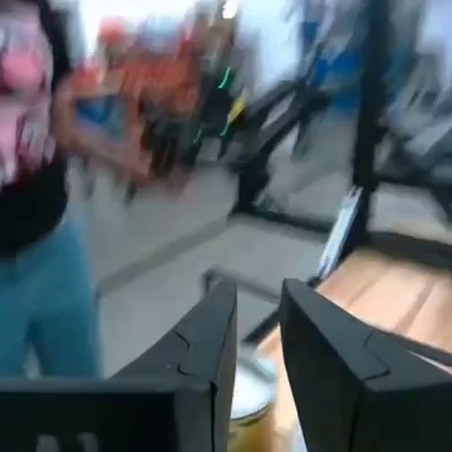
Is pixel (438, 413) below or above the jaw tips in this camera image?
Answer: below
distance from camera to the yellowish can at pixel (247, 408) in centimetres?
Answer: approx. 24.7 cm
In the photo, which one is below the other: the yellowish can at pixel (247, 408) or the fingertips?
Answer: the yellowish can at pixel (247, 408)
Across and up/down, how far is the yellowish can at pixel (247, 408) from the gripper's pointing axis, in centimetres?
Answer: right 0.4 cm; down 13.4 cm
